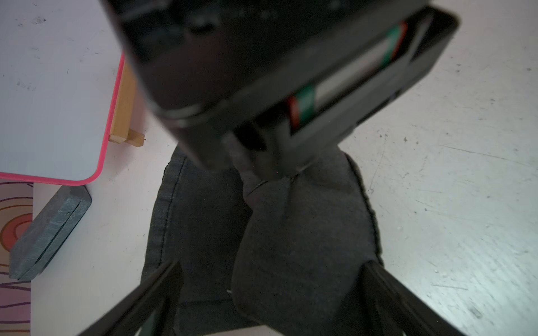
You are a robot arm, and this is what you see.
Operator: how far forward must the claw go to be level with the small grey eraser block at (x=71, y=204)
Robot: Around 0.184 m to go.
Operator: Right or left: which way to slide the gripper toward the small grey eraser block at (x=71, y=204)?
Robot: The answer is left.
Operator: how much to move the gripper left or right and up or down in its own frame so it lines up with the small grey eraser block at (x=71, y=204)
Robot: The gripper should go 0.322 m left and 0.104 m down.
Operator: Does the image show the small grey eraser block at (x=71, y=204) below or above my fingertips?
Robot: The small grey eraser block at (x=71, y=204) appears above the fingertips in the image.
